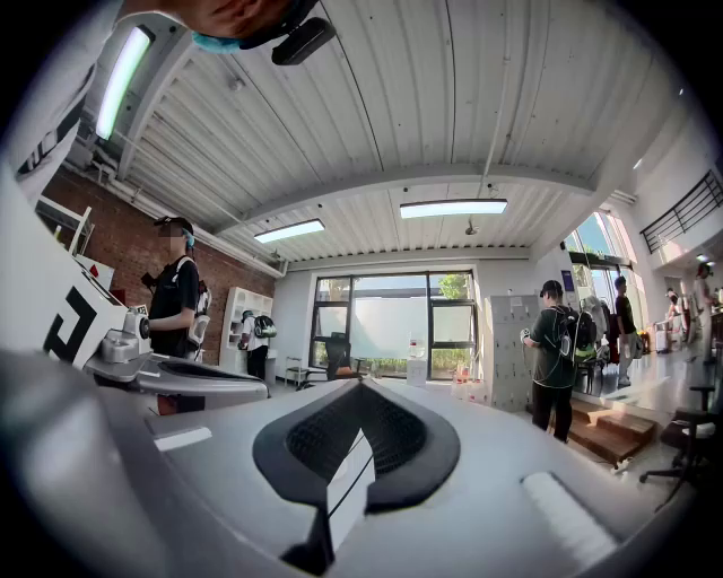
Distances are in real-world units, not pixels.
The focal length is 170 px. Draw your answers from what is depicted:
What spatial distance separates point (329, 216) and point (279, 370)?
336.0 cm

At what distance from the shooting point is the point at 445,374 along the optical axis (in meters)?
2.939

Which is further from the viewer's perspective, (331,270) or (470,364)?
(331,270)

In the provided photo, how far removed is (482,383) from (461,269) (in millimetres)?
2172

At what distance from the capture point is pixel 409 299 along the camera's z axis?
11.411 ft

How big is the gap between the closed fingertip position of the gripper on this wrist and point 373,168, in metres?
2.040

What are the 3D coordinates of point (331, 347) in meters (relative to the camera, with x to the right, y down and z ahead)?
(-0.544, 0.959, 2.951)

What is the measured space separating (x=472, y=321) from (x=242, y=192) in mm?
4393

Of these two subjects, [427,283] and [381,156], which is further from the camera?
[427,283]

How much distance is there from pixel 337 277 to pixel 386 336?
181.8cm

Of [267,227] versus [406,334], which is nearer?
[267,227]

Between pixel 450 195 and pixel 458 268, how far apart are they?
67.35 inches

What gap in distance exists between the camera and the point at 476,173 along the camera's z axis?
1.290 metres

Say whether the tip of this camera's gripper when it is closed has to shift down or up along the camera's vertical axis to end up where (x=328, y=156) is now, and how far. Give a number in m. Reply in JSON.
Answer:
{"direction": "up", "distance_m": 1.453}

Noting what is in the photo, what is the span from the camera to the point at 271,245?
3231 millimetres

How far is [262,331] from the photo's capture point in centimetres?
265.7

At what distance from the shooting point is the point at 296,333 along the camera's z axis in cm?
360.0

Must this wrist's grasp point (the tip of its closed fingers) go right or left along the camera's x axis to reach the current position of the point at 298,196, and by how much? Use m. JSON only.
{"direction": "left", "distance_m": 0.770}

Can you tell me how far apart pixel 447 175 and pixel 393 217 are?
1.050 m

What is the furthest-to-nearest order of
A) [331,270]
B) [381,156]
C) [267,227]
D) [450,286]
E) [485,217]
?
[331,270], [450,286], [267,227], [485,217], [381,156]

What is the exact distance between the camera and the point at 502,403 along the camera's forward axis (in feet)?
6.176

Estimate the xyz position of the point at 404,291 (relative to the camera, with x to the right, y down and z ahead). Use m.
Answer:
(0.906, -0.035, 3.543)

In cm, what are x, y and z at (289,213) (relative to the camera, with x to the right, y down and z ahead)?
(-108.1, -119.2, 231.0)

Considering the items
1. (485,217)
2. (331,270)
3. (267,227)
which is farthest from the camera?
(331,270)

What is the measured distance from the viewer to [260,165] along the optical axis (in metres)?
1.458

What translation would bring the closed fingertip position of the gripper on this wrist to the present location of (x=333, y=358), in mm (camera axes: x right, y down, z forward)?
(-470, 1047, 2661)

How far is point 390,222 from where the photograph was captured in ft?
8.160
